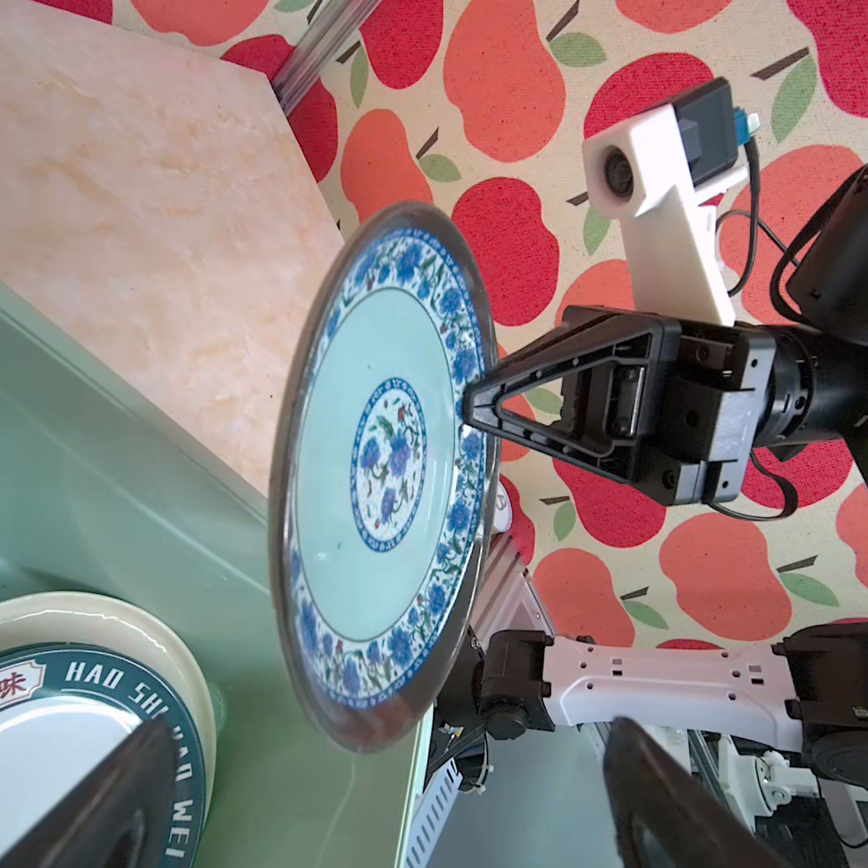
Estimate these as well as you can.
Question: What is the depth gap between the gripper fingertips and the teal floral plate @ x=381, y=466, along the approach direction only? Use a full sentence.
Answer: Along the gripper's pointing direction, the teal floral plate @ x=381, y=466 lies ahead of the fingertips by 80 mm.

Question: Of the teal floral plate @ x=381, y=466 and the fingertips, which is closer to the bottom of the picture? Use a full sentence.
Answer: The fingertips are nearer the bottom of the picture than the teal floral plate @ x=381, y=466.

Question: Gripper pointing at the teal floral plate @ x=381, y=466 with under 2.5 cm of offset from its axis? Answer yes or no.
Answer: yes

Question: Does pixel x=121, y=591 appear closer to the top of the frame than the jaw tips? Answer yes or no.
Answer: Yes.

